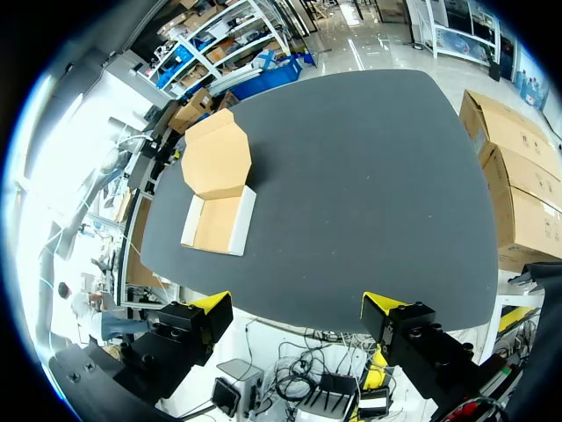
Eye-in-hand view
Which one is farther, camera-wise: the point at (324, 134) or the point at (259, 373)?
The point at (259, 373) is more distant.

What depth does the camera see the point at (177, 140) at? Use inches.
74 inches or so.

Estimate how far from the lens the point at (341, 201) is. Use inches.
Somewhere near 13 inches.

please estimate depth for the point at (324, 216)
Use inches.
I'd say 13 inches.

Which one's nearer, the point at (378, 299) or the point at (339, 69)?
Closer: the point at (378, 299)

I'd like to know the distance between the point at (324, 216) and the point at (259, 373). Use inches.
Somewhere around 43 inches.

